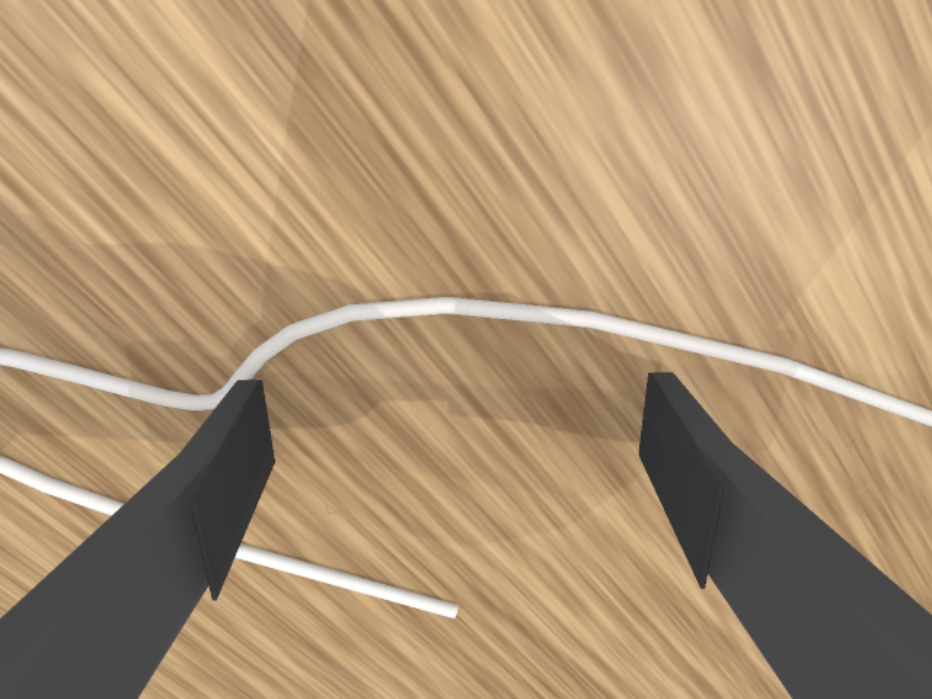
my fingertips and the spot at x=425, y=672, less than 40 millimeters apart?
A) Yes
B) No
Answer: B
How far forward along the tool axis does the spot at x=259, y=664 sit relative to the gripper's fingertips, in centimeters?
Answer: 0.6 centimeters
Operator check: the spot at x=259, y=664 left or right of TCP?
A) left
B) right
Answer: A
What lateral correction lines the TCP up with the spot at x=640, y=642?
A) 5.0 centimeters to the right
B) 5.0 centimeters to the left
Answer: A
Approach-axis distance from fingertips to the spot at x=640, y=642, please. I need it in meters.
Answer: 0.006 meters
